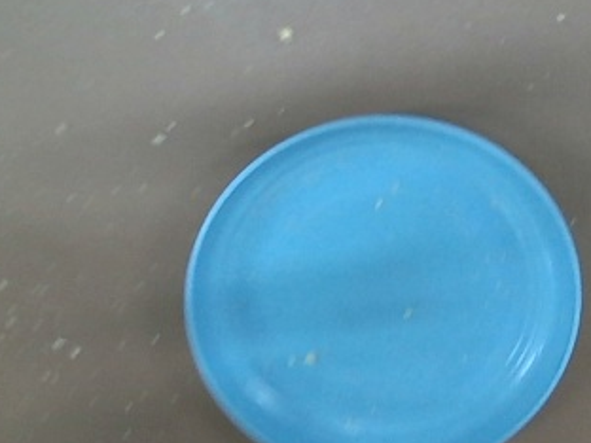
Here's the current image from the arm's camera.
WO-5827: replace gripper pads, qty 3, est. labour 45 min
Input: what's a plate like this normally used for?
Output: Serving or holding food
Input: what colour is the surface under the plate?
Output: Greyish brown
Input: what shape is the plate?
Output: Round
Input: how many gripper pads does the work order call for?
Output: The work order calls for 3 gripper pads.
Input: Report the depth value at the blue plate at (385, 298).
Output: 15.1 inches.
